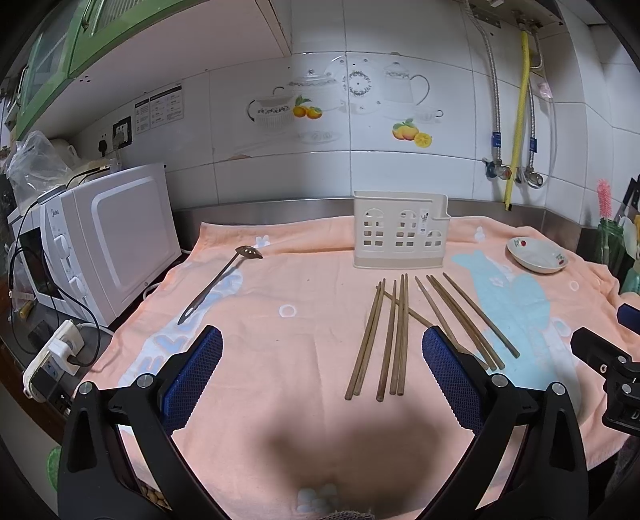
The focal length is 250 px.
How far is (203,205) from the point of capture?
0.569 meters

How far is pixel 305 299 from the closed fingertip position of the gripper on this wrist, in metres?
0.267

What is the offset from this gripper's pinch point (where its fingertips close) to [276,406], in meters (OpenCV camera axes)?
(-0.047, 0.117, 0.088)

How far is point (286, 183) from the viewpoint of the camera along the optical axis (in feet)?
1.822

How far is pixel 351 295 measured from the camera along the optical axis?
39.9 centimetres

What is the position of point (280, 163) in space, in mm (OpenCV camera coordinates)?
(-97, -219, 535)

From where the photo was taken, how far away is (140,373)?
0.776 ft

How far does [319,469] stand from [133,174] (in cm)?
54.6

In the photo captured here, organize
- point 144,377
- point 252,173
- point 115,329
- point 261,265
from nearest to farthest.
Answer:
point 144,377, point 115,329, point 261,265, point 252,173

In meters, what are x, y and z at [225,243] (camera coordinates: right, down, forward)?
(-0.239, -0.037, 0.573)

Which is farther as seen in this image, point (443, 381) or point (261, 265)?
point (261, 265)

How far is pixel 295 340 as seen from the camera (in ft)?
1.017

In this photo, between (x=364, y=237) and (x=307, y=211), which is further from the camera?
(x=307, y=211)

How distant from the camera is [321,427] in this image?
19.6cm

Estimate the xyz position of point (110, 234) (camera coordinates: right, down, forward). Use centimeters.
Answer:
(-36.8, -4.2, 30.9)

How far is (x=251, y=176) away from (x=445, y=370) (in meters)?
0.567

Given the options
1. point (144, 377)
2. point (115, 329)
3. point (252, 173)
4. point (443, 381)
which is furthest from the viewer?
point (252, 173)

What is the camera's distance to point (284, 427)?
19.6cm

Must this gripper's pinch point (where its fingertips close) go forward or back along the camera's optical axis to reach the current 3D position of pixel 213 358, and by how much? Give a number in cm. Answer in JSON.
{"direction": "back", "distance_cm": 3.4}

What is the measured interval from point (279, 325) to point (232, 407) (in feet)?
0.462

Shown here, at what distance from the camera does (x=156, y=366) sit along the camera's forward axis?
252 millimetres

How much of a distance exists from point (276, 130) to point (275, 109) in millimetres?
51

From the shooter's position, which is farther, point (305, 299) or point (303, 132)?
point (303, 132)

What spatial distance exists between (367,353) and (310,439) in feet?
0.426

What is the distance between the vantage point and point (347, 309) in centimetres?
36.6

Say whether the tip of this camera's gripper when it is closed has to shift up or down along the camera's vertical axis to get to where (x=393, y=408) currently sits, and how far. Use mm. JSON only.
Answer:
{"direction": "down", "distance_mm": 117}

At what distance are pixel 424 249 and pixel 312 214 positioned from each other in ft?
0.853
